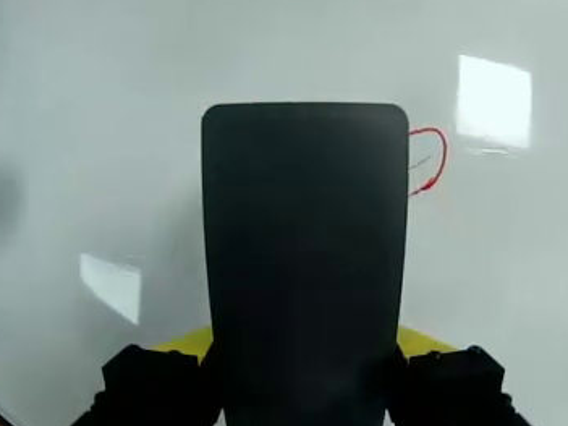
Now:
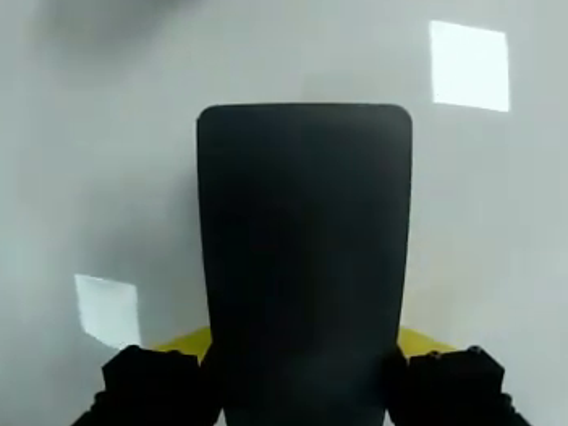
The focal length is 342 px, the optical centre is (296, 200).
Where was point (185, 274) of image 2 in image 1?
hidden
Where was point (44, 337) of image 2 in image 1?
[139, 200]
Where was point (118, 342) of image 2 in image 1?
hidden
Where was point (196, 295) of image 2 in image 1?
hidden
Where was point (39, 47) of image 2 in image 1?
out of view
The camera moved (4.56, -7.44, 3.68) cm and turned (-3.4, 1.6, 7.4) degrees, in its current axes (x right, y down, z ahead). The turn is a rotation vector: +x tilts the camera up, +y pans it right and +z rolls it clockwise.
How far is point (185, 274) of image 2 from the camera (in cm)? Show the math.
Match in image 1: hidden, so can't triangulate
Depth ≈ 12.7 cm
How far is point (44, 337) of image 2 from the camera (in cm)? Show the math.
Match in image 1: (139, 200)
Lens distortion: too large to triangulate
Depth ≈ 13.8 cm
